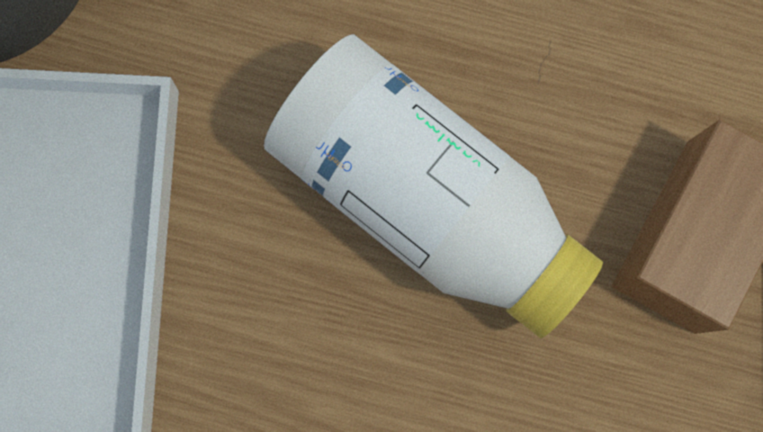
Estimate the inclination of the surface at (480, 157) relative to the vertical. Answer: About 57 degrees
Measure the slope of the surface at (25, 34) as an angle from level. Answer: About 88 degrees
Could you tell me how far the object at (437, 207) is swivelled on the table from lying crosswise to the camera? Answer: About 39 degrees
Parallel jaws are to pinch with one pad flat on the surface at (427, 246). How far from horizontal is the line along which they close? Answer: About 42 degrees
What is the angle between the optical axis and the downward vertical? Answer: About 10 degrees
